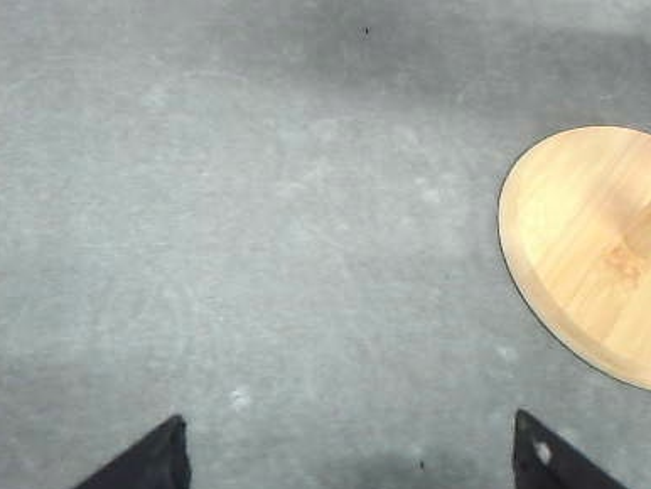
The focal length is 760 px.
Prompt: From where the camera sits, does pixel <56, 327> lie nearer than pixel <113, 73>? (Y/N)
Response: Y

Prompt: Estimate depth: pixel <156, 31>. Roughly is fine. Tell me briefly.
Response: Its depth is about 16in.

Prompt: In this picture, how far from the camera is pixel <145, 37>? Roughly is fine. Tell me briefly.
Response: 16in.

